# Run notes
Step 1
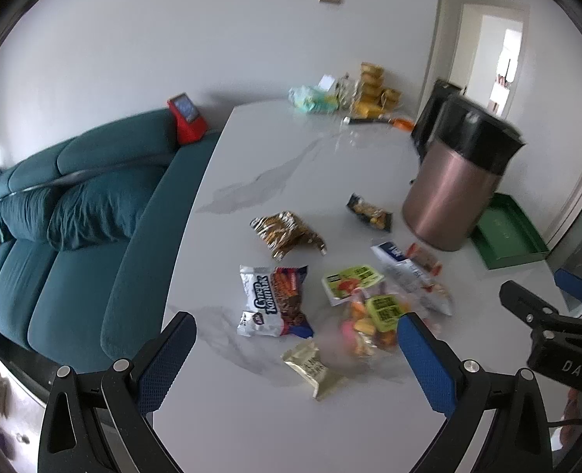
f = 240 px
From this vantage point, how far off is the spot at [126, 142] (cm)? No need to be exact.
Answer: ~75 centimetres
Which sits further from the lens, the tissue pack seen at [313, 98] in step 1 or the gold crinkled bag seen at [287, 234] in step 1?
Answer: the tissue pack
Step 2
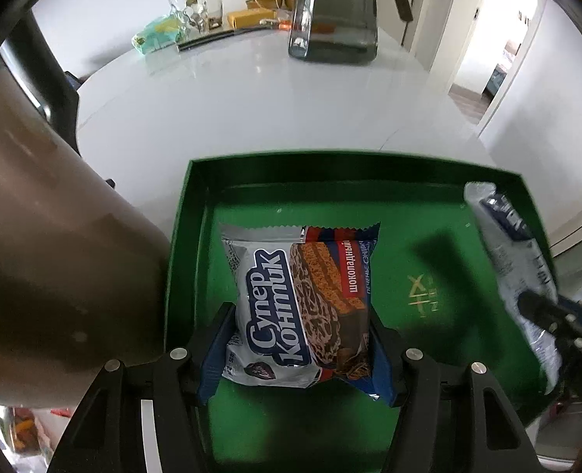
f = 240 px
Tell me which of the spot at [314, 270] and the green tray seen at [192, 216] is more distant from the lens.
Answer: the green tray seen at [192, 216]
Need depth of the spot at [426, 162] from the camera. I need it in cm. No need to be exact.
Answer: ~15 centimetres
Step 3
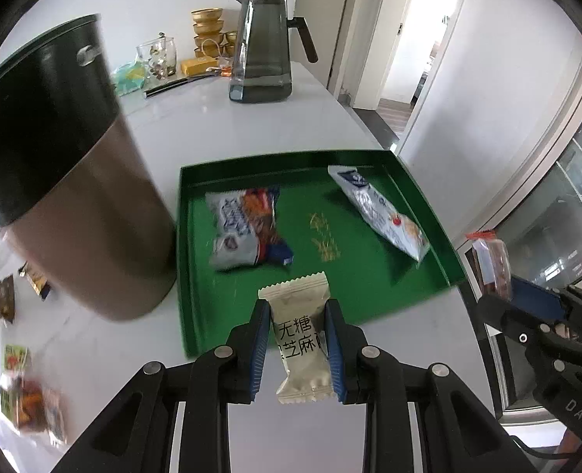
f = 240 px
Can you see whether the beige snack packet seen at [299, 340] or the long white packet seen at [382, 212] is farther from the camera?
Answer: the long white packet
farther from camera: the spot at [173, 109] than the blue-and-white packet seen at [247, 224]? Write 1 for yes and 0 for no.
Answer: 1
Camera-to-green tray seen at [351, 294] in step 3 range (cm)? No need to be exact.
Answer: ~23 centimetres
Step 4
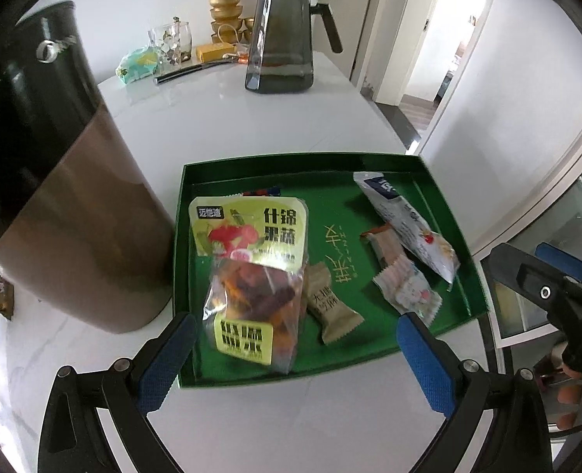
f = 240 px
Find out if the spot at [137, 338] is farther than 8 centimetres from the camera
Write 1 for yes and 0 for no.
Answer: 1
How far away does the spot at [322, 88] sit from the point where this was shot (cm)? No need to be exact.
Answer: ~42 centimetres
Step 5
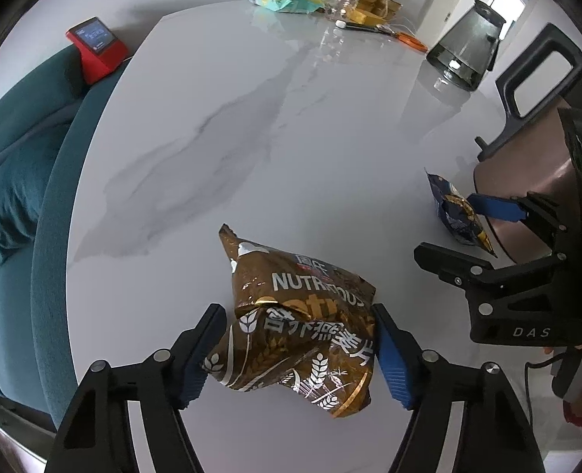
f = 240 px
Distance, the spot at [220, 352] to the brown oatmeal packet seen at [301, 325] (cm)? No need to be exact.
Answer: ~3 centimetres
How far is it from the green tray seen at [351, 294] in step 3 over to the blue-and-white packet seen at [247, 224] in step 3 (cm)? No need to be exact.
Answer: ~13 centimetres
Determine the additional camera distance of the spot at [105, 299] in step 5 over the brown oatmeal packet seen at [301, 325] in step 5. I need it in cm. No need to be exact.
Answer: ~3 centimetres
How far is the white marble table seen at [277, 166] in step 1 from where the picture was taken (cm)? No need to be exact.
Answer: ~49 centimetres
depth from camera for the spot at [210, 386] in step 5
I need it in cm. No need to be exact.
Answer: ~10 centimetres
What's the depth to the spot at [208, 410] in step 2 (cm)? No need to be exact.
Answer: ~11 centimetres
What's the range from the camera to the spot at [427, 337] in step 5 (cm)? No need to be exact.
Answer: ~13 centimetres
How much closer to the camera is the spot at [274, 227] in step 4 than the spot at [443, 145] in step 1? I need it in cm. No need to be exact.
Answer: 15 centimetres
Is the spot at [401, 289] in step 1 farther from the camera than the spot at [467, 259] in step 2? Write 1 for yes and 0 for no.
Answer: 1
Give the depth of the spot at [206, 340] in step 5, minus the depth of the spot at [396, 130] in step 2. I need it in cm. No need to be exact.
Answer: -12 centimetres
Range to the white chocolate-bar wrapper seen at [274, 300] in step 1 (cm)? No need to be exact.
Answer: ~25 centimetres
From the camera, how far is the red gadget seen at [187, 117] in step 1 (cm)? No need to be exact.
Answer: ~77 centimetres
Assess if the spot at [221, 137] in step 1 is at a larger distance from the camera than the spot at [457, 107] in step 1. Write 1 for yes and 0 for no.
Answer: 1
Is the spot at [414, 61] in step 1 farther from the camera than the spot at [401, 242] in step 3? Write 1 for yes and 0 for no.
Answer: 1
